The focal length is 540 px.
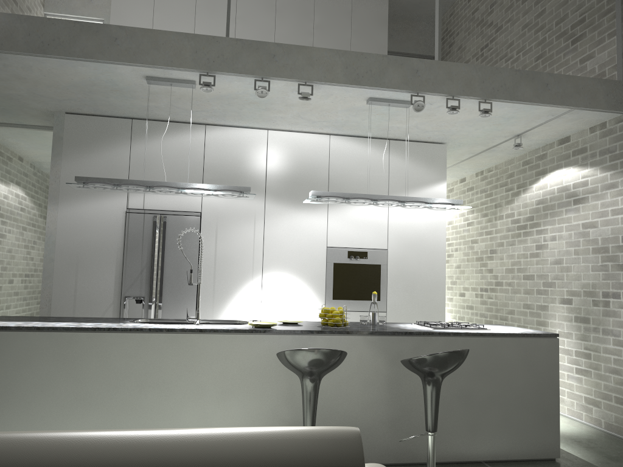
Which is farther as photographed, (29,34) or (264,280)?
(264,280)

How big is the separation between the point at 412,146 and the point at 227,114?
2.17m

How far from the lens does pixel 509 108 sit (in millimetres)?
5038

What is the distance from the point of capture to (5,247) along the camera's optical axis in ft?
19.5

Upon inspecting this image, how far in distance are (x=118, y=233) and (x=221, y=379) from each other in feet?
8.05

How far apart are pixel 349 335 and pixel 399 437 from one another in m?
0.84

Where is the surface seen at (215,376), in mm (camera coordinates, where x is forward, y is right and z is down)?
(3780, -676, 1004)

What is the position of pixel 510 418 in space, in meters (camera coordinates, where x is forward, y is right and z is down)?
(4.16, 1.53, 1.43)

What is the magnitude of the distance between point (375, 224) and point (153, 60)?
2.96 m

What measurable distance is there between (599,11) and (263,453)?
217 inches

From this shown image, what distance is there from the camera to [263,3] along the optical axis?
8260 mm

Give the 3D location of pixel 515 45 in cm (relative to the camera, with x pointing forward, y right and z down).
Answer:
(699, 265, -244)

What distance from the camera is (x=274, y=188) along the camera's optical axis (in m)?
5.90

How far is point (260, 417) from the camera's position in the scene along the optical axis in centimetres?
381

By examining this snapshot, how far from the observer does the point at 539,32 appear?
6483 millimetres

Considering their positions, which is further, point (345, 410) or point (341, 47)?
point (341, 47)

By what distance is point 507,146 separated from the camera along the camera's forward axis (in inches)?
251

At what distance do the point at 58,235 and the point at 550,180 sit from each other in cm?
535

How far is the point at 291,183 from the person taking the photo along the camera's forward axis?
594 centimetres

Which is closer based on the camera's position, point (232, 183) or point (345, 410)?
point (345, 410)

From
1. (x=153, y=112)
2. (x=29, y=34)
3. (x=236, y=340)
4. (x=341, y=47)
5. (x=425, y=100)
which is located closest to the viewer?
(x=236, y=340)

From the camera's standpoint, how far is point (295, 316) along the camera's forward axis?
582 cm

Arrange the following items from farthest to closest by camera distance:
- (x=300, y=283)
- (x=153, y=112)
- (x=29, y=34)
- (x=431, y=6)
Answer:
(x=431, y=6) → (x=300, y=283) → (x=153, y=112) → (x=29, y=34)
